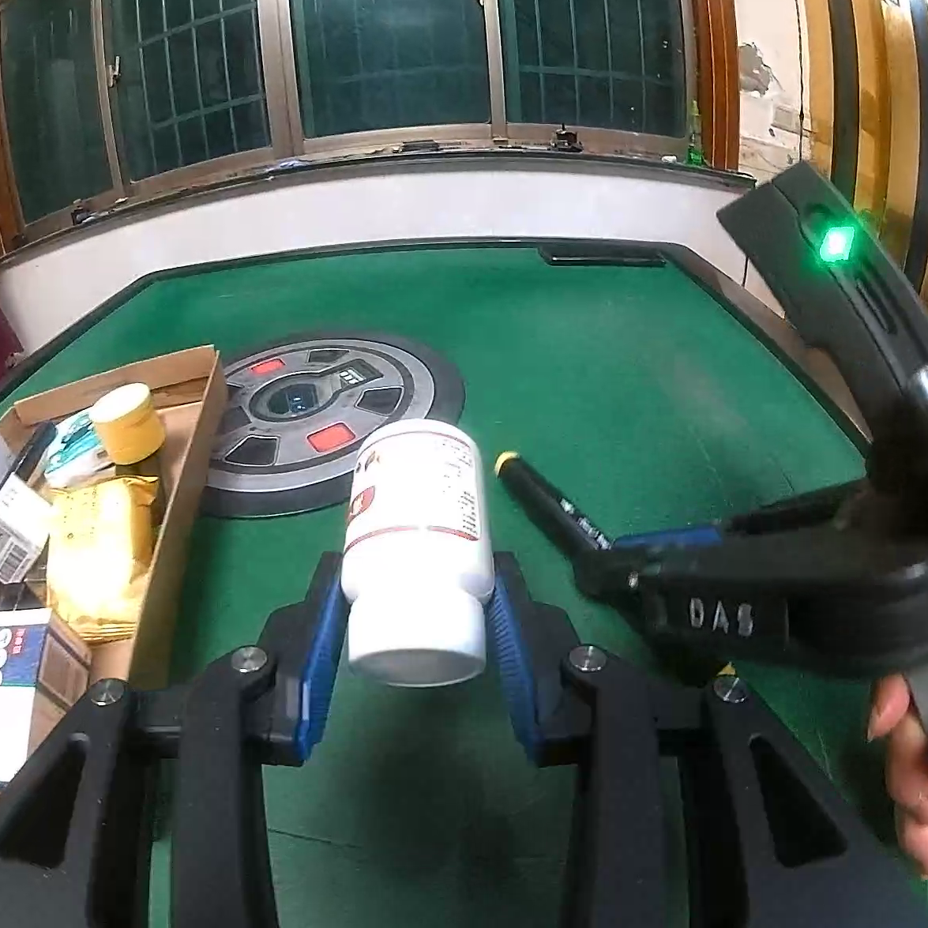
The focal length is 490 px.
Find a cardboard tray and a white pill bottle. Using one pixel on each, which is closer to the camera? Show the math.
Cardboard tray: at (189, 386), depth: about 32.5 cm
White pill bottle: at (417, 571), depth: about 9.6 cm
Comparison: 9.6 < 32.5
Answer: white pill bottle
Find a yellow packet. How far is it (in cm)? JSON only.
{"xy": [101, 525], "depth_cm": 17.9}
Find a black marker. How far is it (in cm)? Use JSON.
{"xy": [544, 504], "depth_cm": 20.4}
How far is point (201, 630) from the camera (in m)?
0.182
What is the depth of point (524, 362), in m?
0.352
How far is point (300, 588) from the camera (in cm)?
20.1
